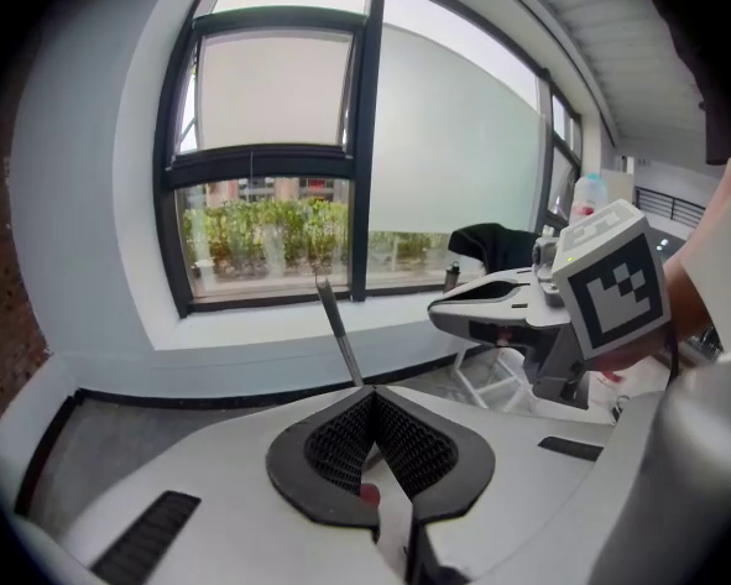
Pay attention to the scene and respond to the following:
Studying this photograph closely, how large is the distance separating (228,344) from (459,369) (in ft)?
3.945

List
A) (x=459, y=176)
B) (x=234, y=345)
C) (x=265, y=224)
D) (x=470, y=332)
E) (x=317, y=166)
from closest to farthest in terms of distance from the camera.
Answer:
(x=470, y=332)
(x=234, y=345)
(x=317, y=166)
(x=265, y=224)
(x=459, y=176)

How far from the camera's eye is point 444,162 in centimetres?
88.6

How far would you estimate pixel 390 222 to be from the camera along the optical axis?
957mm

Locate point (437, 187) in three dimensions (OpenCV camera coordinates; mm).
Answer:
(402, -596, 941)

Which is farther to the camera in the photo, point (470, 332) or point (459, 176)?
point (459, 176)

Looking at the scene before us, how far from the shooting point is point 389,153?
79.3 centimetres

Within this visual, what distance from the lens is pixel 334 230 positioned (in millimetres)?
930

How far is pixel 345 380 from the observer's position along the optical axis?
2.753ft

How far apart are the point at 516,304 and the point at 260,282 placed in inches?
41.10

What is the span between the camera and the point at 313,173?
0.719 m

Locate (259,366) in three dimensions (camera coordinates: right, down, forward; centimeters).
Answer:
(-42.9, 29.8, 67.1)

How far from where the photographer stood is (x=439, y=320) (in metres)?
0.164

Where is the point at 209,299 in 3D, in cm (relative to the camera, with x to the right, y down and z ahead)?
(-79.1, 3.6, 79.8)

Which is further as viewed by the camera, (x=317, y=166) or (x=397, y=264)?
(x=397, y=264)

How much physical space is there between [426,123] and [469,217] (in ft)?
2.064

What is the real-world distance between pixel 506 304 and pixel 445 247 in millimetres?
1136

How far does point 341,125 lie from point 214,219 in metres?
0.753

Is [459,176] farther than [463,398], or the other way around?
[459,176]

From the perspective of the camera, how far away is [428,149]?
82.9 centimetres

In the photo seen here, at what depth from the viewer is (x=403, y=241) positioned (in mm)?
1037

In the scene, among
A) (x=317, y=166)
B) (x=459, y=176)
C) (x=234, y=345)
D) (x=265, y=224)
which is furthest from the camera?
(x=459, y=176)

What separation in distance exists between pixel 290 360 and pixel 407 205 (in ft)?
3.090
